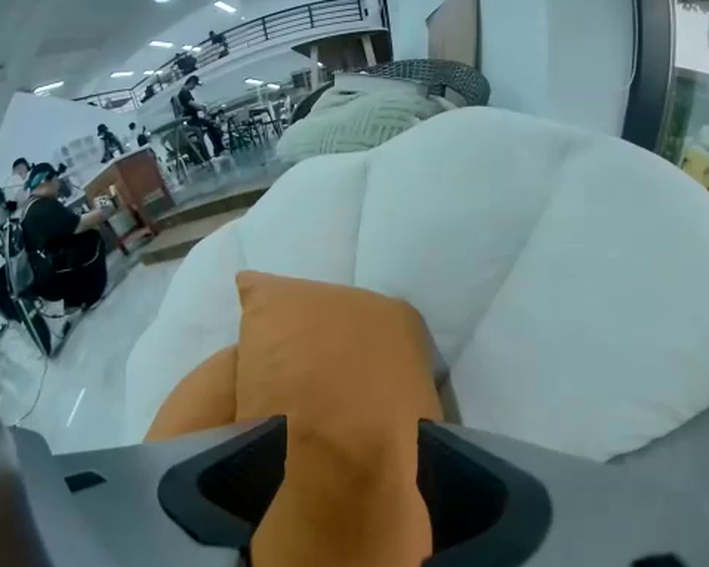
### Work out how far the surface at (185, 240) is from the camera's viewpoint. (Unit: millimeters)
The camera is 1208 mm from the surface at (185, 240).

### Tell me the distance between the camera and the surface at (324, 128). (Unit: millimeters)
About 394 mm from the camera.

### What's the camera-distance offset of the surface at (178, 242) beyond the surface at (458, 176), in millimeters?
By about 1010 mm.

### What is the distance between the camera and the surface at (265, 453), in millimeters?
77 mm.

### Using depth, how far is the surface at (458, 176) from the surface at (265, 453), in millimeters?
The distance is about 267 mm.

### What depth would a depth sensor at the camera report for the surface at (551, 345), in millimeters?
130 mm, roughly.

